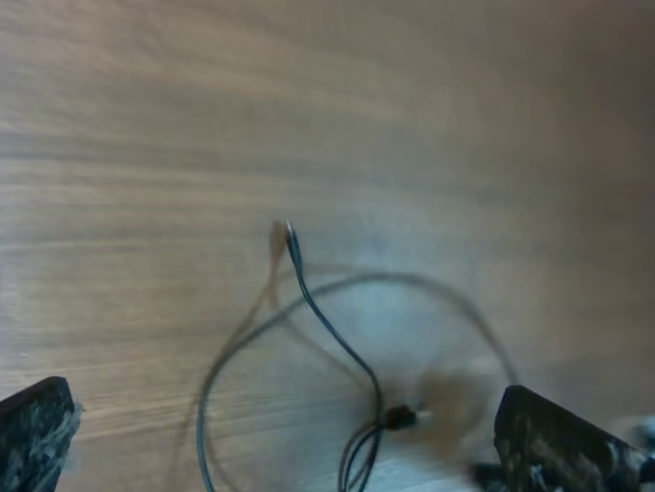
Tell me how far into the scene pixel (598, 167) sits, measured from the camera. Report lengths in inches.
Its depth is about 19.3in.

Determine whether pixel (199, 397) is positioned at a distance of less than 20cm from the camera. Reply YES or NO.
NO

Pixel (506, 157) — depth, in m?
Estimated at 0.415m.

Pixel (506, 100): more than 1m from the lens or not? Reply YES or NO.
NO

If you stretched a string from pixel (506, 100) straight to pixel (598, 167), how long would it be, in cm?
15.3cm

